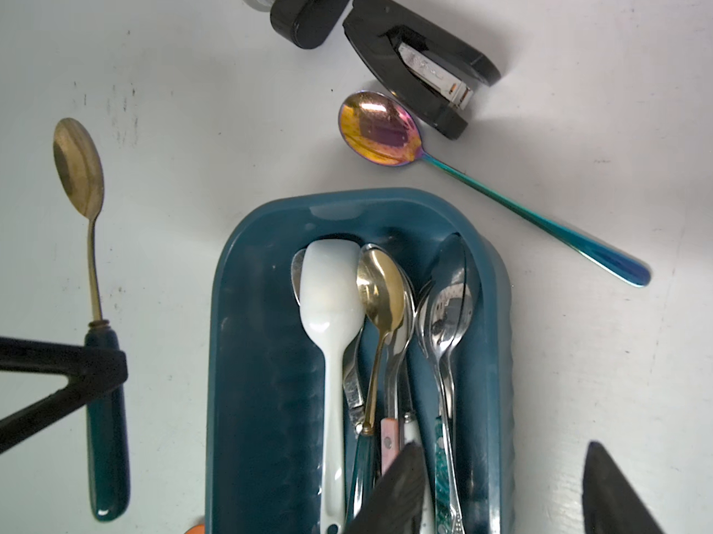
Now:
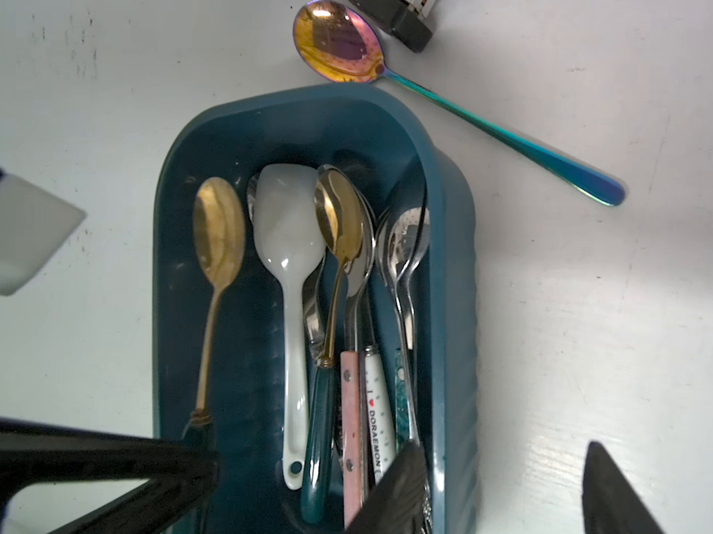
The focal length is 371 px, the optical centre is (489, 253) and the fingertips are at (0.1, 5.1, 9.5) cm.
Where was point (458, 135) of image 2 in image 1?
[492, 216]
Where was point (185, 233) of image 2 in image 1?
[238, 308]
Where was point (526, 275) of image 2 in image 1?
[558, 347]
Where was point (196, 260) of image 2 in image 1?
[248, 332]
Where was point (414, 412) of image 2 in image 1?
[454, 480]
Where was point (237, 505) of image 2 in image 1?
out of view
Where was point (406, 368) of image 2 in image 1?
[446, 437]
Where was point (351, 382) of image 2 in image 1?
[392, 449]
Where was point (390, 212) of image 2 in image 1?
[431, 286]
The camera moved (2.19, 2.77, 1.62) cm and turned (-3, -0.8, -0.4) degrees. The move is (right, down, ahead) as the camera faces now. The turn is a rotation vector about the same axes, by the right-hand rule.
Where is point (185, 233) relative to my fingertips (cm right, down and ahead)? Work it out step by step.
Match in image 1: (238, 308)
Lens distortion: small
Without the rotation = (238, 308) rotated by (3, 0.8, 0.4) degrees = (247, 286)
Shift in x = 247 - 185 = 62 px
Pixels from centre = 247 - 489 = -242 px
Depth = (focal length × move right - pixels from centre × move ahead) / shift = (371 × 2.19 - (-242) × 1.62) / 62 = (812.49 - (-392.04)) / 62 = 1204.53 / 62 = 19.4 cm
Right of the camera = (x - centre x) × depth / focal length = (185 - 489) × 19.4 / 371 = -15.9 cm
Down from the camera = (y - centre y) × depth / focal length = (233 - 253) × 19.4 / 371 = -1.0 cm
Offset = (right, down, depth) - fingertips = (-15.9, -1.0, 19.4) - (0.1, 5.1, 9.5) = (-16.0, -6.1, 9.9) cm
Would the fingertips close on that exact spot? no
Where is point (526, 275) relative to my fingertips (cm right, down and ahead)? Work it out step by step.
Match in image 1: (558, 347)
Lens distortion: small, but non-square pixels can throw off triangulation
Estimated depth ≈ 19.0 cm
Right of the camera = (x - centre x) × depth / focal length = (526 - 489) × 19.0 / 371 = 1.9 cm
Down from the camera = (y - centre y) × depth / focal length = (275 - 253) × 19.0 / 371 = 1.1 cm
Offset = (right, down, depth) - fingertips = (1.9, 1.1, 19.0) - (0.1, 5.1, 9.5) = (1.8, -4.0, 9.5) cm
Would the fingertips close on that exact spot? no
